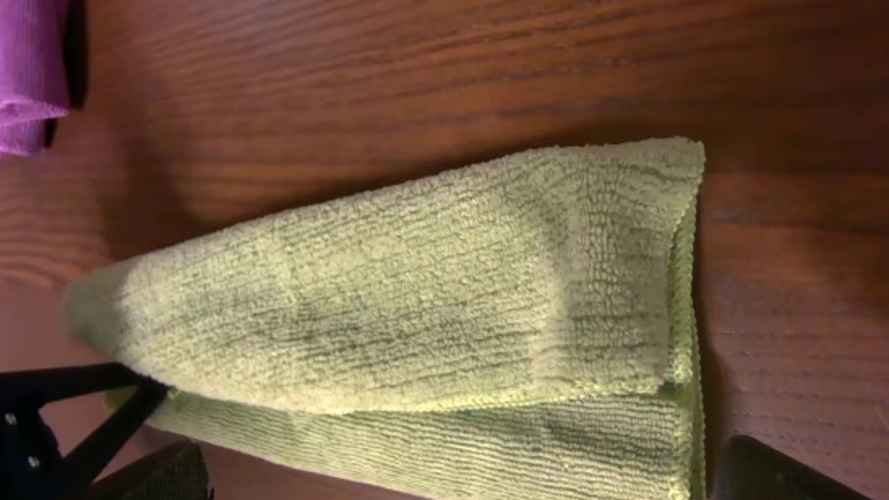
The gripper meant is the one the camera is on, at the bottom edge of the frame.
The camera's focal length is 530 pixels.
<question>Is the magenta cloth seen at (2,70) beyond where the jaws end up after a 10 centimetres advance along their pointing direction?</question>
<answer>Yes.</answer>
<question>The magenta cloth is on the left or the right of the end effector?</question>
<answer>left</answer>
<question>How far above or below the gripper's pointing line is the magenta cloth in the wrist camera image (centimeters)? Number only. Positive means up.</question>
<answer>6</answer>
